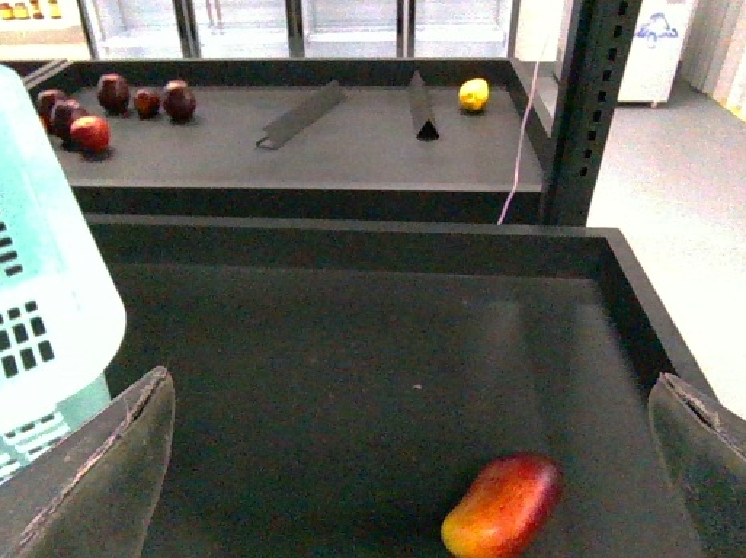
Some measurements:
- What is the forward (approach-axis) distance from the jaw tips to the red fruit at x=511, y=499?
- approx. 9.2 inches
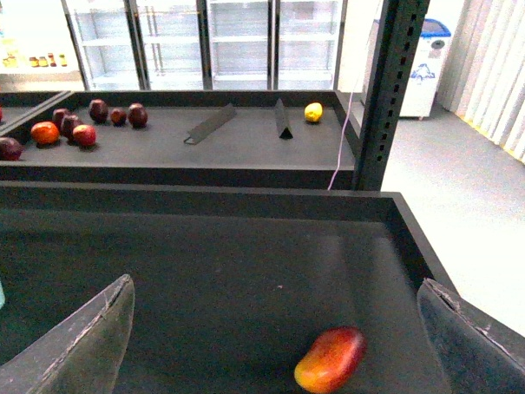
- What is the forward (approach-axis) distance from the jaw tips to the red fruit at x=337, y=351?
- approx. 9.3 inches
